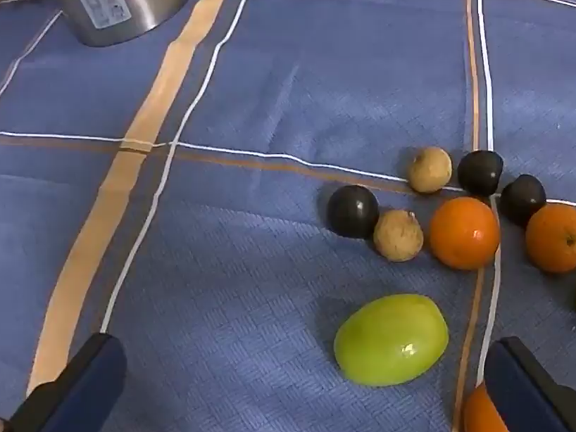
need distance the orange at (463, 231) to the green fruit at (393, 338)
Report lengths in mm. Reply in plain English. The distance of the orange at (463, 231) from the green fruit at (393, 338) is about 63 mm.
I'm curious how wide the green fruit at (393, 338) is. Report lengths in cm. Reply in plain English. In reality, the green fruit at (393, 338) is 4.9 cm wide.
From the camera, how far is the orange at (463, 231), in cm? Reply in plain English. The orange at (463, 231) has a depth from the camera of 19.4 cm.
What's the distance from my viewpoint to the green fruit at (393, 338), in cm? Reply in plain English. Looking through the camera, the green fruit at (393, 338) is about 16.8 cm away.
